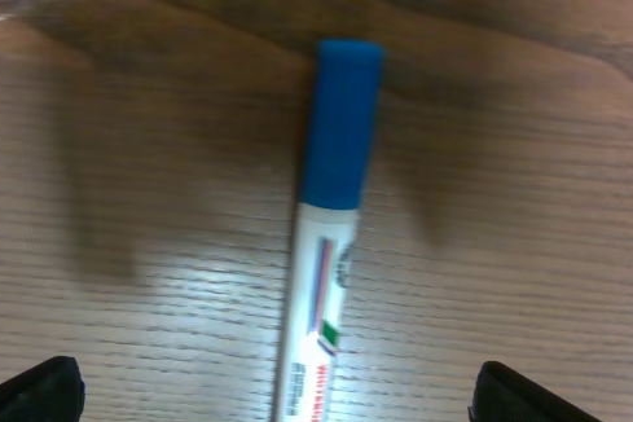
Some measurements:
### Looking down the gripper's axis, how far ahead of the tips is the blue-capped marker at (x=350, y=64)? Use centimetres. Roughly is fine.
Approximately 3 centimetres.

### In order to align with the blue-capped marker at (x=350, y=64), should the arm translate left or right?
Right.

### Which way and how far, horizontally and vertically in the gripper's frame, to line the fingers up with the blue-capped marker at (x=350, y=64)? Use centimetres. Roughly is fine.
Right 2 centimetres, then up 6 centimetres.

